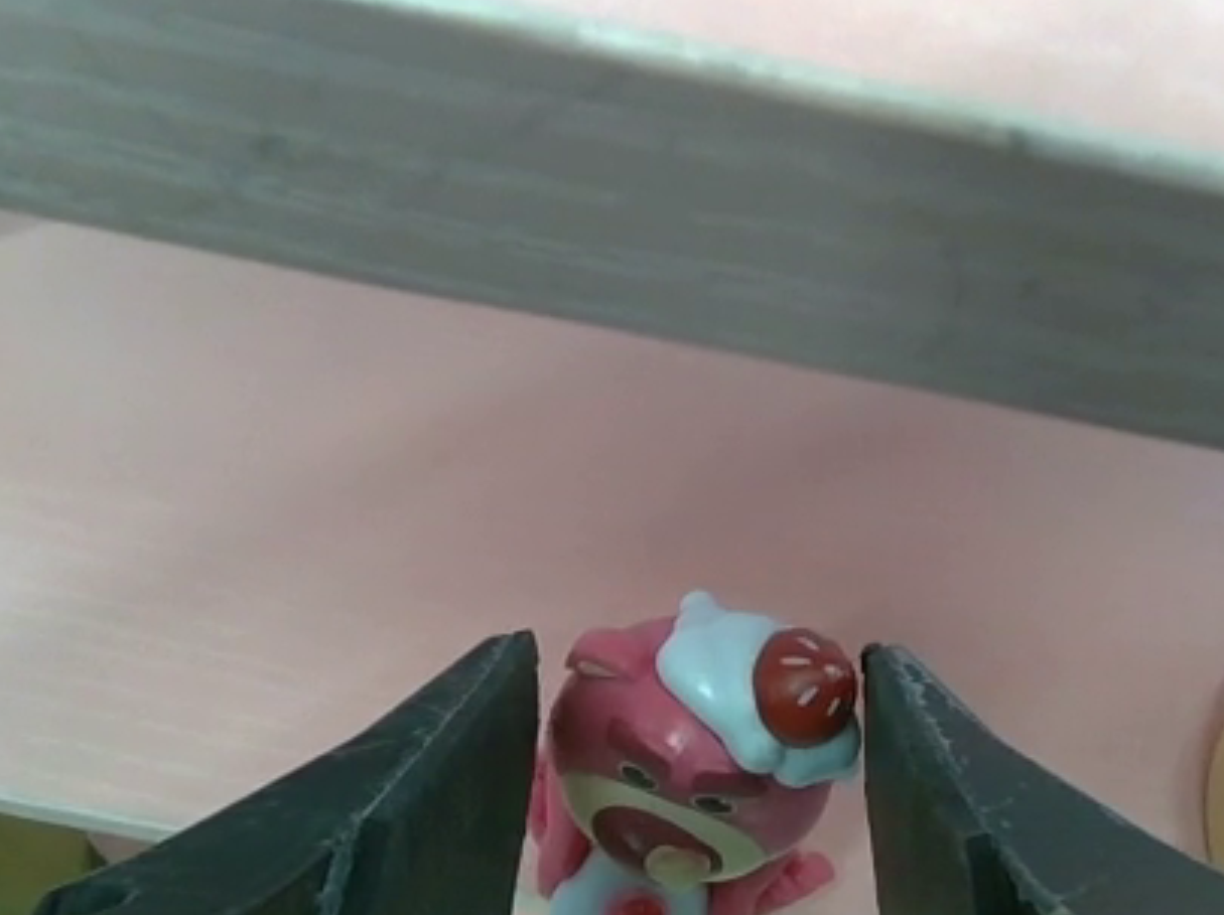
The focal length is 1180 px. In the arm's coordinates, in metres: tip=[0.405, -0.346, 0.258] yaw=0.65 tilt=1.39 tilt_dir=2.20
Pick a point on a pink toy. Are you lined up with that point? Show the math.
Pink toy: at (699, 738)
Where the gripper would land if lowered vertically: (697, 669)
Offset right in the picture ≈ 0.000 m
Offset up in the picture ≈ -0.012 m
Picture right, in the arm's axes = (cos(yaw), sin(yaw)) = (cos(0.65), sin(0.65)) = (0.796, 0.605)
Picture up, in the arm's axes = (-sin(yaw), cos(yaw)) = (-0.605, 0.796)
Move = offset right × picture right + offset up × picture up = 0.000 × (0.796, 0.605) + (-0.012) × (-0.605, 0.796) = (0.007, -0.010) m
Goal = tip + move = (0.405, -0.346) + (0.007, -0.010) = (0.412, -0.356) m
Distance to move = √(0.007² + (-0.010)²) = 0.012 m
Lined up (within 0.02 m)? 0.012 < 0.02, so yes
